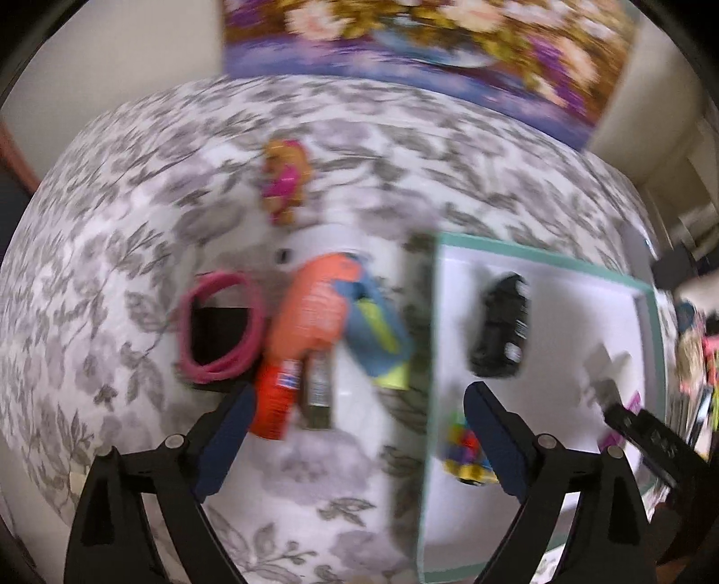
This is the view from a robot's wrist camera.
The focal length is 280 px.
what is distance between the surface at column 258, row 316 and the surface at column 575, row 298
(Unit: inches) Just about 10 inches.
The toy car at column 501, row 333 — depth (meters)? It's about 0.16 meters away.
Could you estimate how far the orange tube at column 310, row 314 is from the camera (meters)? That's 0.13 meters.
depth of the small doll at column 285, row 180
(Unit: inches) Approximately 7 inches.
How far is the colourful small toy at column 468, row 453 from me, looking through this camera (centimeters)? The colourful small toy at column 468, row 453 sits about 13 centimeters away.
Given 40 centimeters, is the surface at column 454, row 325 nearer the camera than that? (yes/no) Yes.
